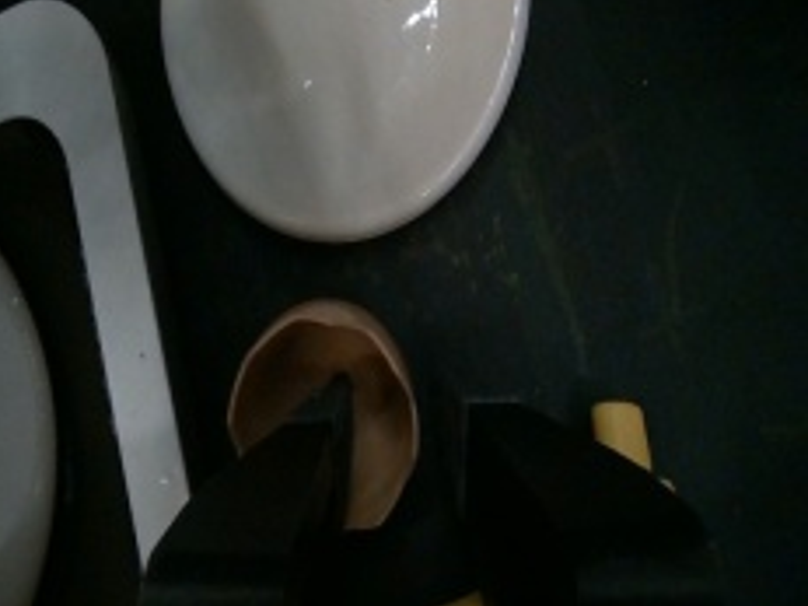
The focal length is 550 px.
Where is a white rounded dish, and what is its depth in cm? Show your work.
Location: (341, 54)
Edges: (166, 61), (519, 61)
Apparent span = 519 - 166 = 353 px
Physical span: about 9.4 cm
Distance from the camera = focal length * physical span / apparent span = 550 * 9.4 / 353 = 14.6 cm
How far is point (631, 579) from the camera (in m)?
0.071
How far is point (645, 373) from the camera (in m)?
0.141
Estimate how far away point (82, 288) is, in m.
0.128
